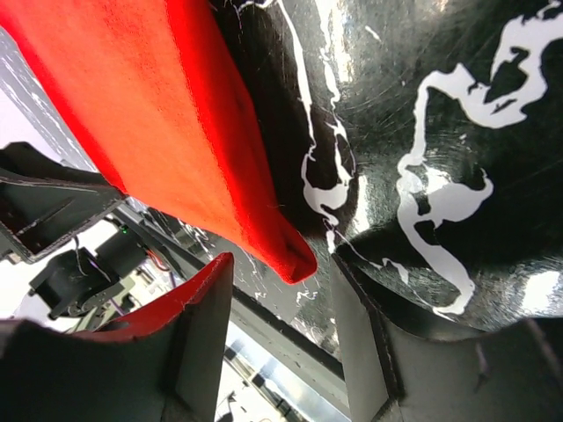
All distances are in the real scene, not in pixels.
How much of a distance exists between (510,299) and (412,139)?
5.4 cm

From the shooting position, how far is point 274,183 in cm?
14.3

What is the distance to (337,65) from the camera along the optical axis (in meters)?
0.082

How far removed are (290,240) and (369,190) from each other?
0.045m

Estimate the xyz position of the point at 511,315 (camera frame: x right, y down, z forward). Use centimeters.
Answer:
(6.6, 2.9, 9.9)

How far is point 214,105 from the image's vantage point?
102 millimetres

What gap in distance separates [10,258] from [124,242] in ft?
0.822

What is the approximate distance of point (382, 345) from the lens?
0.073 meters

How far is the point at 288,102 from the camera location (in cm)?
10.3

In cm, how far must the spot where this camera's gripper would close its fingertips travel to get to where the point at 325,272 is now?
3.0

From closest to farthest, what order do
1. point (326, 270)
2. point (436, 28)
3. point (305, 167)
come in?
point (436, 28) → point (305, 167) → point (326, 270)

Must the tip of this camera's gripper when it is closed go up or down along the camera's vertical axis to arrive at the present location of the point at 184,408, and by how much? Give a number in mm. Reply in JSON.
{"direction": "down", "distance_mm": 25}

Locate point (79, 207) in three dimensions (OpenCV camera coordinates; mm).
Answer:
(-165, -6, 274)

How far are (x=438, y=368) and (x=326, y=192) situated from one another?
78 millimetres

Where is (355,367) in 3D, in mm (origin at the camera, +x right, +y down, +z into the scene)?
(20, 44, 99)

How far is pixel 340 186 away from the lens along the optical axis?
113 mm

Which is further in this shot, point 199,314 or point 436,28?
point 199,314

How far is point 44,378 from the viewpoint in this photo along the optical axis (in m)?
0.038

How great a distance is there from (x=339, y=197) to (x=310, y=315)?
13.6 centimetres

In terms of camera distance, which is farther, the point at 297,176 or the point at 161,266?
the point at 161,266

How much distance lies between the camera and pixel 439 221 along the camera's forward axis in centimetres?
9.4

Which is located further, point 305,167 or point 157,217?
point 157,217

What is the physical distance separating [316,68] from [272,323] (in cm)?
29.7

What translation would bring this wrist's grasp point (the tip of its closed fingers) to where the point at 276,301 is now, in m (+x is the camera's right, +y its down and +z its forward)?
(-0.005, 0.048, 0.118)

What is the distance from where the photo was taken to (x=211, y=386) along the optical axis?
0.104 metres

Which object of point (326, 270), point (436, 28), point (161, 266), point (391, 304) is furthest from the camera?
point (161, 266)

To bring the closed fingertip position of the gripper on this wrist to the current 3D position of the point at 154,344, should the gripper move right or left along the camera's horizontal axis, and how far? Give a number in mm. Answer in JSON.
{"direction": "left", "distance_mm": 21}
